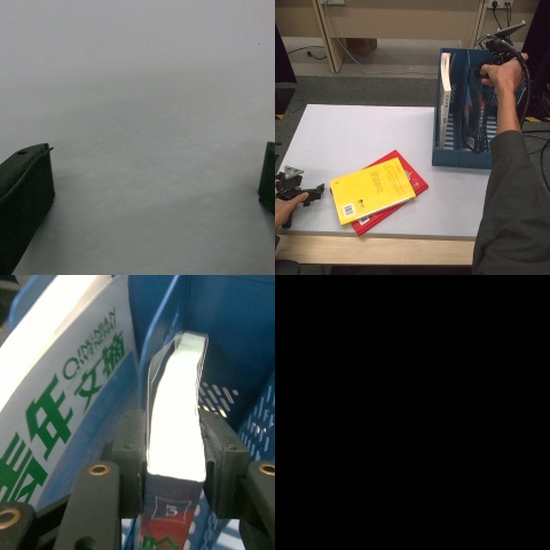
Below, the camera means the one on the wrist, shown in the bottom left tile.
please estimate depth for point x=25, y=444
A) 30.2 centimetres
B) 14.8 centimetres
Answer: B) 14.8 centimetres
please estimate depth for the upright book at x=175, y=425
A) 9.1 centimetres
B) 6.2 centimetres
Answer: A) 9.1 centimetres
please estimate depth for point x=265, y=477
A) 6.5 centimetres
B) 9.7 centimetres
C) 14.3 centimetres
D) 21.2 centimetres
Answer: A) 6.5 centimetres
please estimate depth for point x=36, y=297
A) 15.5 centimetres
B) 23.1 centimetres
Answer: A) 15.5 centimetres
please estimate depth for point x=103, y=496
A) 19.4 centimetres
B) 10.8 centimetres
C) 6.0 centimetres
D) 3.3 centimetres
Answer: C) 6.0 centimetres
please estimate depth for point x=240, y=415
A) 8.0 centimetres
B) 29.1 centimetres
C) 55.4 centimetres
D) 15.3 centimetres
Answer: B) 29.1 centimetres
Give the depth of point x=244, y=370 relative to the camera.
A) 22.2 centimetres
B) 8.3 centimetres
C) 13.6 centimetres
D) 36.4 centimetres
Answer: A) 22.2 centimetres
